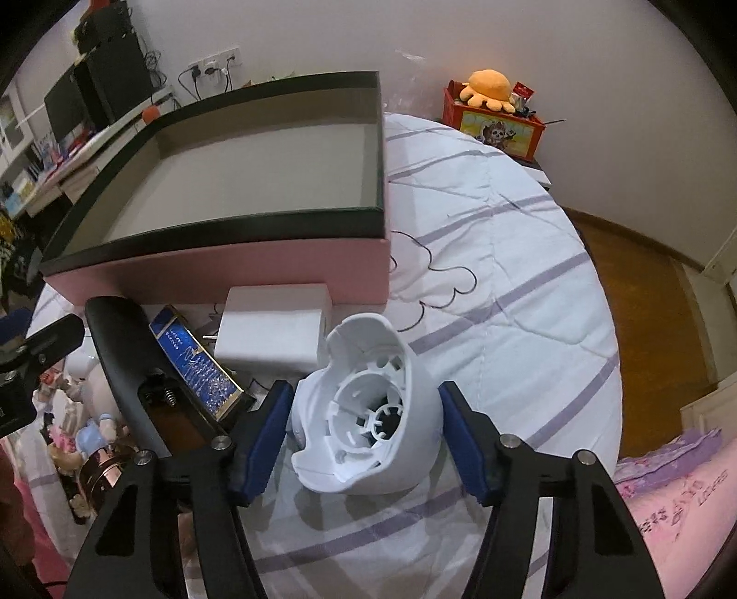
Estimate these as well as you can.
Query: Along the viewing direction, how far away is the surface at [215, 455], in millimeters?
Result: 66 mm
Query: For this image, determine the depth of the white charger block seen at [271, 331]. Give it in millimeters.
Result: 117 mm
Query: Does the pink box seen at [221, 272] fall at a range of less than 60 mm from the camera? True or false?
Result: false
Query: In this image, which is closer: the surface at [144, 387] or the blue packet seen at [198, 363]?
Result: the surface at [144, 387]
